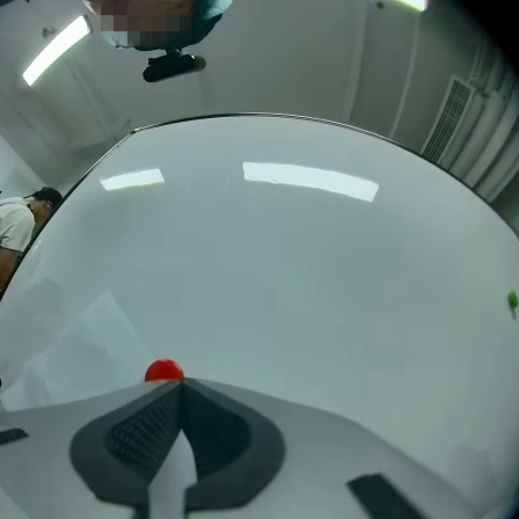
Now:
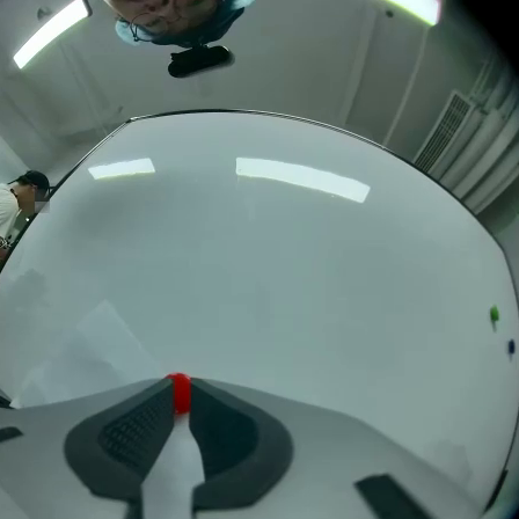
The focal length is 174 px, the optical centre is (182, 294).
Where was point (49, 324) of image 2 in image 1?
[55, 317]
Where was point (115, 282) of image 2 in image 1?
[115, 275]
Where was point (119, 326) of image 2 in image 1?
[116, 314]
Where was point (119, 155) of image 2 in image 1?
[124, 163]
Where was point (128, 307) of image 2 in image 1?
[125, 297]
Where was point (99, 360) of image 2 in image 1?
[96, 347]
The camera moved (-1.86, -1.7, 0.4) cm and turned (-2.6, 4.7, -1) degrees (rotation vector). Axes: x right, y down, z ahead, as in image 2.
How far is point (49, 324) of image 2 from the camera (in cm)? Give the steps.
In image 1: (55, 317)
Lens distortion: too large to triangulate
Depth by eye ≈ 16.4 cm
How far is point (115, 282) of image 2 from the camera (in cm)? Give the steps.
In image 1: (115, 275)
Lens distortion: small
Without the rotation = (115, 275) rotated by (2.6, -4.7, 1) degrees = (98, 265)
Parallax in x = 98 − 115 = -17 px
Pixels from centre = 98 − 182 = -84 px
Depth = (focal length × move right − pixels from centre × move ahead) / parallax = (174 × (-1.86) − (-84) × 0.4) / (-17) = (-323.64 − (-33.6)) / (-17) = -290.04 / (-17) = 17.1 cm
